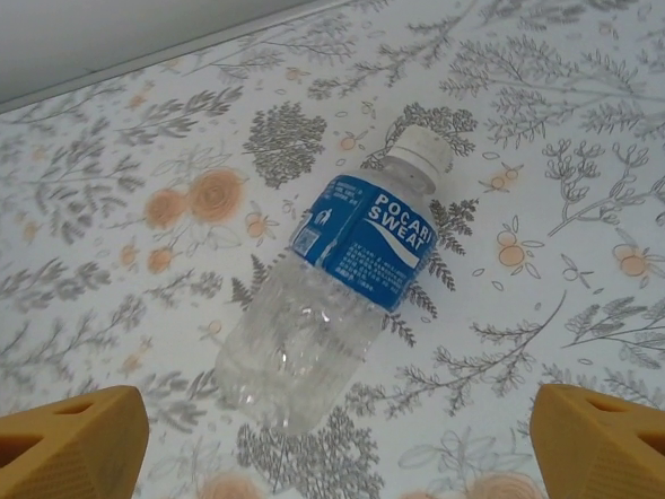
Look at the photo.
How far away from the viewer does the point at (x=560, y=243) sit? Answer: About 0.23m
From the point at (x=560, y=243), how far is the point at (x=518, y=11)? Answer: About 0.15m
How distant is the point at (x=629, y=88) from the point at (x=517, y=35)? Answer: About 0.07m
depth from camera for the point at (x=629, y=88) Answer: About 0.24m
How far is the point at (x=264, y=309) from me, looking through this camera? Answer: About 0.22m
What's the range from the camera to the point at (x=652, y=138)? Answer: About 0.23m
